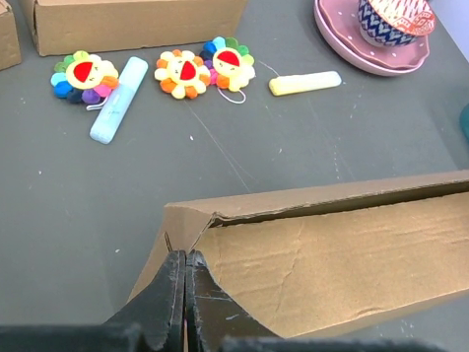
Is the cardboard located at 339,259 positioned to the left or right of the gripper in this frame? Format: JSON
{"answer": "right"}
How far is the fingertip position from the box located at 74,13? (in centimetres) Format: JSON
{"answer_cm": 35.2}
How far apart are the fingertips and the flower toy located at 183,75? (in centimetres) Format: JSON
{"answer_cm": 34.8}
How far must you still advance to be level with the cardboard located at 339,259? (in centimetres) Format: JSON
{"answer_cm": 3.1}
